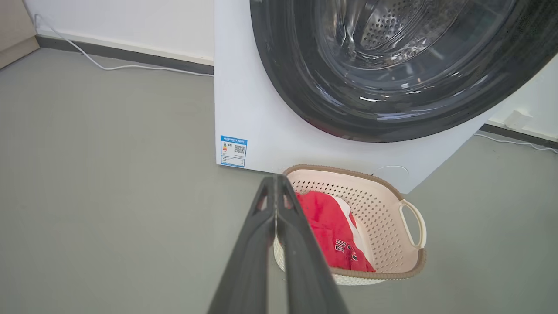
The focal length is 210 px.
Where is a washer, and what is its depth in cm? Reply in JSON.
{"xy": [361, 82], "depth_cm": 40.5}
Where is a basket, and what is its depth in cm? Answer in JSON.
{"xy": [376, 202], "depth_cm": 52.7}
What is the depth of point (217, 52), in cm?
38.5
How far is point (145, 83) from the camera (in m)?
0.82
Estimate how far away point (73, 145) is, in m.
0.58
